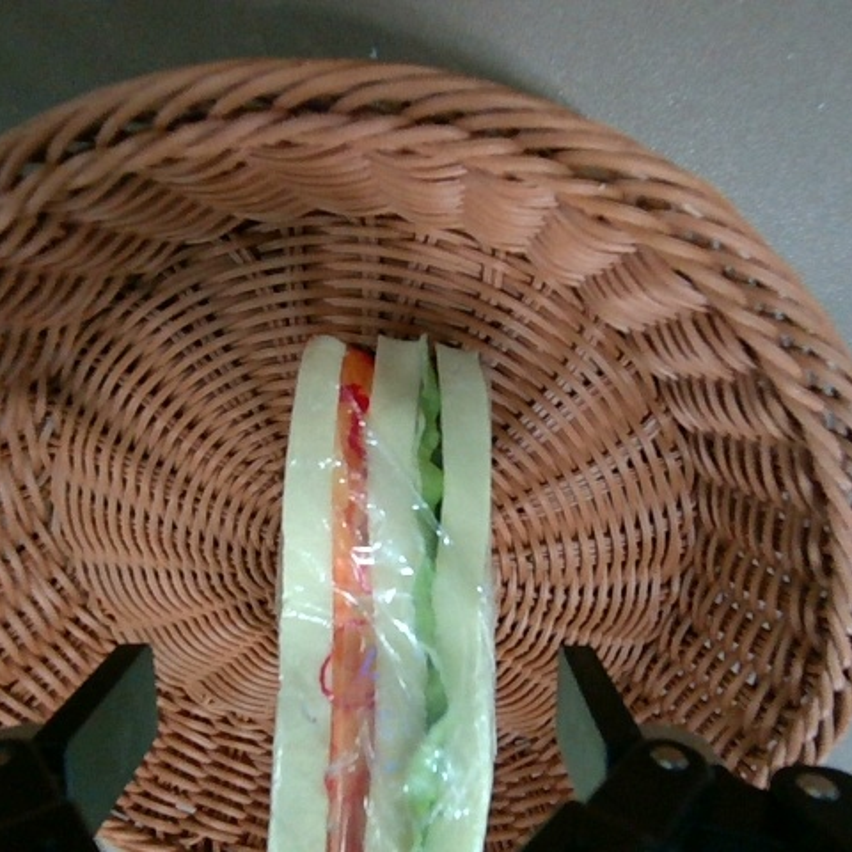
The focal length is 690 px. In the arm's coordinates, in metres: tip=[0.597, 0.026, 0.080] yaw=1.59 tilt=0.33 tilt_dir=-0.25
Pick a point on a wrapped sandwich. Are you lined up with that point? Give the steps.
Wrapped sandwich: at (386, 604)
Spot straight below the gripper: (362, 655)
Error right in the image: about 0.006 m
Error up in the image: about 0.014 m
Image right, in the arm's axes = (cos(yaw), sin(yaw)) = (cos(1.59), sin(1.59)) = (-0.019, 1.000)
Image up, in the arm's axes = (-sin(yaw), cos(yaw)) = (-1.000, -0.019)
Move = error right * image right + error up * image up = 0.006 * (-0.019, 1.000) + 0.014 * (-1.000, -0.019) = (-0.014, 0.006) m
Target = tip + move = (0.597, 0.026) + (-0.014, 0.006) = (0.583, 0.032) m
Distance to move = sqrt((-0.014)^2 + 0.006^2) = 0.015 m
Lined up (within 0.02 m)? 0.015 < 0.02, so yes
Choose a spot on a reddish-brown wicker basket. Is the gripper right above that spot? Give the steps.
Reddish-brown wicker basket: at (109, 354)
Spot straight below the gripper: (362, 655)
Error right in the image: about -0.084 m
Error up in the image: about 0.050 m
Image right, in the arm's axes = (cos(yaw), sin(yaw)) = (cos(1.59), sin(1.59)) = (-0.019, 1.000)
Image up, in the arm's axes = (-sin(yaw), cos(yaw)) = (-1.000, -0.019)
Move = error right * image right + error up * image up = -0.084 * (-0.019, 1.000) + 0.050 * (-1.000, -0.019) = (-0.048, -0.085) m
Target = tip + move = (0.597, 0.026) + (-0.048, -0.085) = (0.549, -0.059) m
Distance to move = sqrt((-0.048)^2 + (-0.085)^2) = 0.098 m
Lined up (within 0.02 m)? 0.098 >= 0.02, so no
